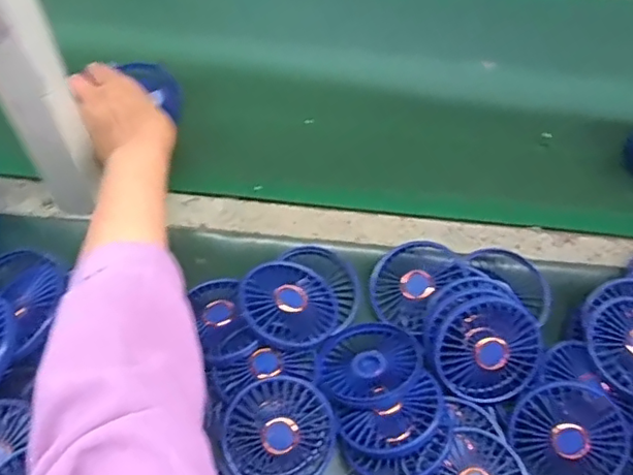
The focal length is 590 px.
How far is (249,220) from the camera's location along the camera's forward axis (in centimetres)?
57.1

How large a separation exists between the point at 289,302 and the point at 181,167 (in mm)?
197

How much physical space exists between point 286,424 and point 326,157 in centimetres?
30.5

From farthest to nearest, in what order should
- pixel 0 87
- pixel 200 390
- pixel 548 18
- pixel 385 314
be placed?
pixel 548 18
pixel 385 314
pixel 0 87
pixel 200 390

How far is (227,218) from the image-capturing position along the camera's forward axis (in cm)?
56.9

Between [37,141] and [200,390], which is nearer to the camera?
[200,390]

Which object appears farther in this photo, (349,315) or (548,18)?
(548,18)

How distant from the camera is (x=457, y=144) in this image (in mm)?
698

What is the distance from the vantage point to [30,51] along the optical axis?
386mm

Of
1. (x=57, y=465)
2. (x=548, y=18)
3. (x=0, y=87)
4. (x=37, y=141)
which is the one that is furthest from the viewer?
(x=548, y=18)

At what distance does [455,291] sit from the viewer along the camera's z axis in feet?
1.652

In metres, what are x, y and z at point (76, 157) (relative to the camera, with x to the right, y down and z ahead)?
(-0.202, -0.067, 0.486)

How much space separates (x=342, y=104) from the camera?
0.656 meters

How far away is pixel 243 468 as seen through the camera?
44.4cm

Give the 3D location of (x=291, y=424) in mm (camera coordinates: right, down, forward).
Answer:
(-19, 144, 449)

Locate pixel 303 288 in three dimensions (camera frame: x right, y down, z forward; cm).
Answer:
(-1.2, 4.7, 53.4)

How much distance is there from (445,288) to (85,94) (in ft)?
1.219

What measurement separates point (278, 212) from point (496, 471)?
294mm

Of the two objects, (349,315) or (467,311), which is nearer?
(467,311)

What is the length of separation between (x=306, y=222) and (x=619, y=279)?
299 mm

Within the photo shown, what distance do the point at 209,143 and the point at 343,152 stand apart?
5.82 inches

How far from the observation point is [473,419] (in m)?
0.493

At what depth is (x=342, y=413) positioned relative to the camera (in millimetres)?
469
